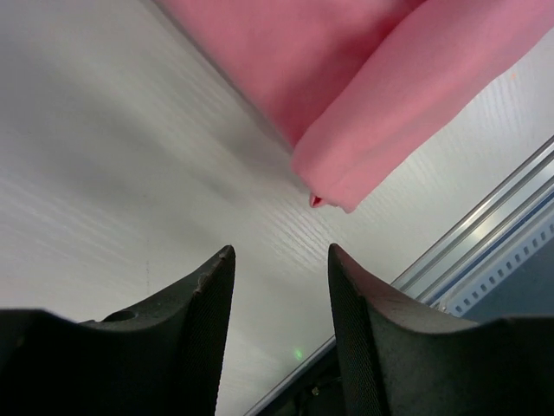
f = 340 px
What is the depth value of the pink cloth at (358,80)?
15 centimeters
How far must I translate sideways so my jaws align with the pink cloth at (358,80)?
right 4 centimeters
